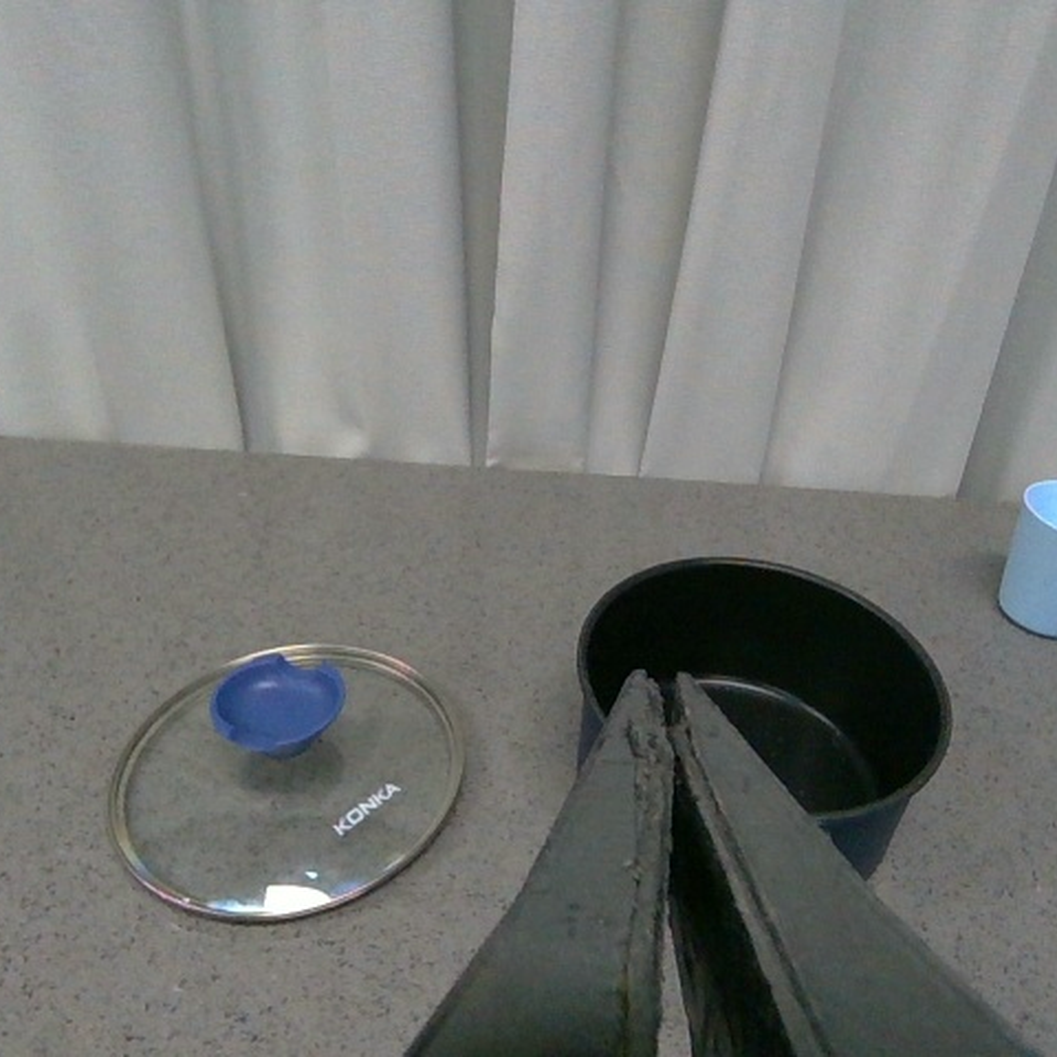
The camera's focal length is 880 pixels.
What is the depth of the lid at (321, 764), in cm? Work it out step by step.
Actual span ~ 16.8 cm
Edges: (127, 862), (442, 705)
Span in pixels = sqrt((442 - 127)**2 + (862 - 705)**2) = 352 px
Distance = focal length * actual span / span in pixels = 880 * 16.8 / 352 = 42.0 cm
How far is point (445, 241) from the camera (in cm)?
61.5
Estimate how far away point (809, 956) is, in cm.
6.1
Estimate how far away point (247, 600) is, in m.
0.56
